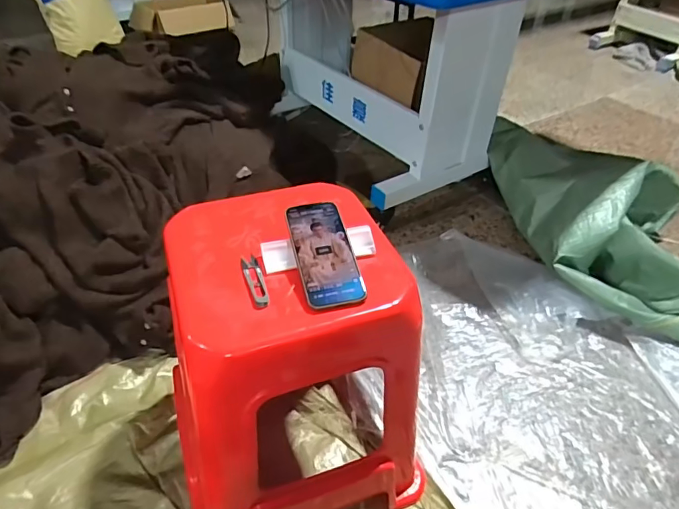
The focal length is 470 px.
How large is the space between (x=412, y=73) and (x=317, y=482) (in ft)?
4.37

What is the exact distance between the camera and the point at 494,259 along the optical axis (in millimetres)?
1403

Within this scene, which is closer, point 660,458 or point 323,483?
point 323,483

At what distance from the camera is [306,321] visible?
56.4 cm

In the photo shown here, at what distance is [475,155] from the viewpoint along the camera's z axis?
1.60m

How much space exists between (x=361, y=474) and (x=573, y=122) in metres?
2.07

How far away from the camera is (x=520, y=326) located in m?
1.22

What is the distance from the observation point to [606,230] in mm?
1218

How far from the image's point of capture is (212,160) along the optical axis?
1.26 metres

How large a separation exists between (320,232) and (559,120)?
207.7cm

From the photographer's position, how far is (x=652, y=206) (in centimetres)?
146.9

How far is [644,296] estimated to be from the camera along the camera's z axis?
128.3 centimetres

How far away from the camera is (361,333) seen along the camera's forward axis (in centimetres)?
60.3

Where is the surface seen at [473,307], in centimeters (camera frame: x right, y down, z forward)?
(36.2, 14.4, 127.8)

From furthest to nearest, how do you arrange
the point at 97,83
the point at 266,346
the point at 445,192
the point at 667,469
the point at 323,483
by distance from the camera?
1. the point at 445,192
2. the point at 97,83
3. the point at 667,469
4. the point at 323,483
5. the point at 266,346

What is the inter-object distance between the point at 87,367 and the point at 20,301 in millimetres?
203

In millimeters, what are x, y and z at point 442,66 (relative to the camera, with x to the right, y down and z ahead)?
(273, -500, 1256)

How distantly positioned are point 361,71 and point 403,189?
618mm

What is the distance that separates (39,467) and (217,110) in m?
0.97

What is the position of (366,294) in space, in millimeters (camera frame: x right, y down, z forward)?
(33, 50, 589)

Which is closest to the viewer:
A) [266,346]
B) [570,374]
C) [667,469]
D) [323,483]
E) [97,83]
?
[266,346]

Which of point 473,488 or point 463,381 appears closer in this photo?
point 473,488

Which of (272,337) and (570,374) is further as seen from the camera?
(570,374)
